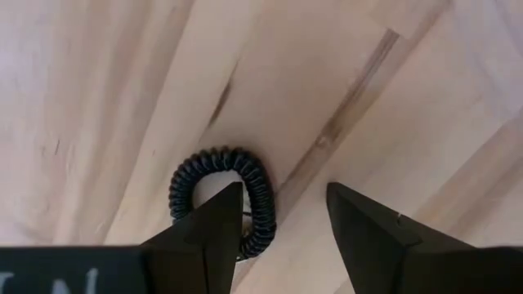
In this wrist-cam shot, is the black spring keychain seen at (214, 155) right of the fingers? Return a boolean.
Answer: false
vertical offset of the black spring keychain seen at (214, 155) from the tool axis in the gripper's own frame in cm? Use signs: + is up.
Answer: 1.7
What is the distance between the camera and the black spring keychain seen at (214, 155) in cm?
Answer: 10.6
